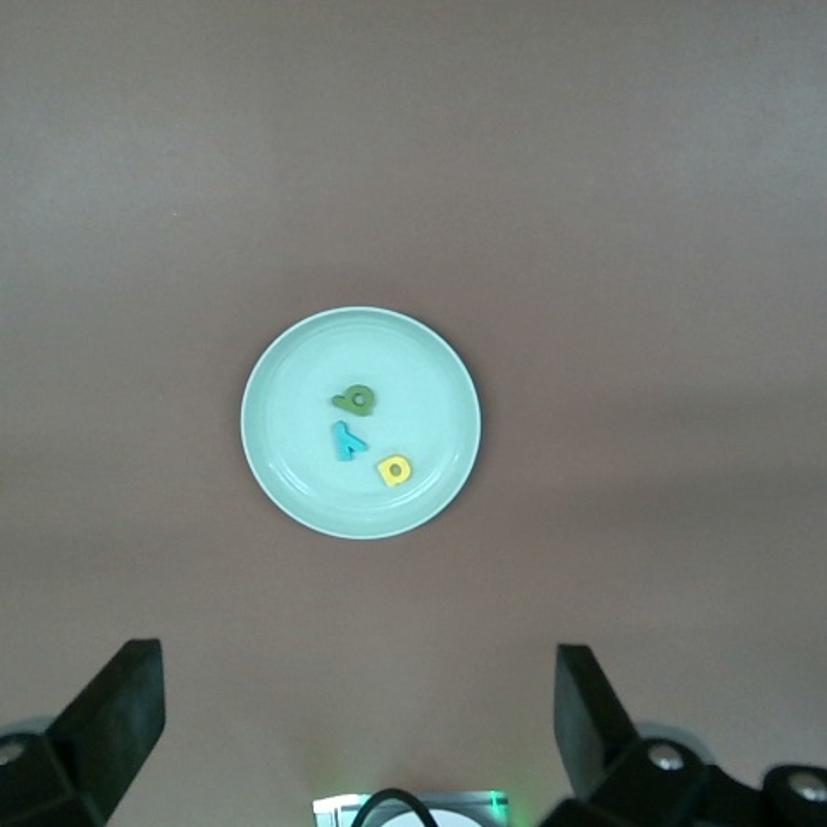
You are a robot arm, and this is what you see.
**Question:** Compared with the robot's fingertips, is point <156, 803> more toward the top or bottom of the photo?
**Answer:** bottom

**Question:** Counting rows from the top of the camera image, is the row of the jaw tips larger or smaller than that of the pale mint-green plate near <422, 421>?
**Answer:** larger

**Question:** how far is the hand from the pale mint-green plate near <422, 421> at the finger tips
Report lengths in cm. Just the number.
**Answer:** 41.3

